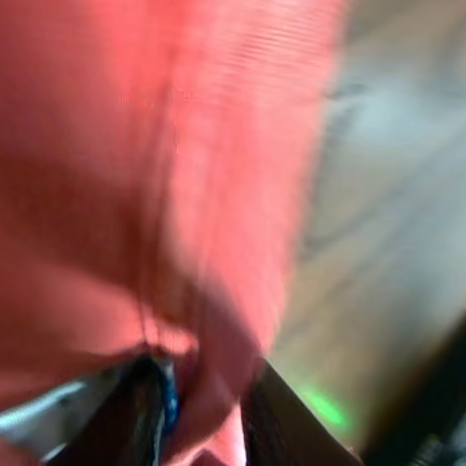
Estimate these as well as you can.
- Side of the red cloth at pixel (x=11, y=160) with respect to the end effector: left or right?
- left
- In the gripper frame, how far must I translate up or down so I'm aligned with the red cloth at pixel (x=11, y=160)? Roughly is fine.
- up: 5 centimetres
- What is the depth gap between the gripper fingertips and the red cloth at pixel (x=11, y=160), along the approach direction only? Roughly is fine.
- 1 centimetre
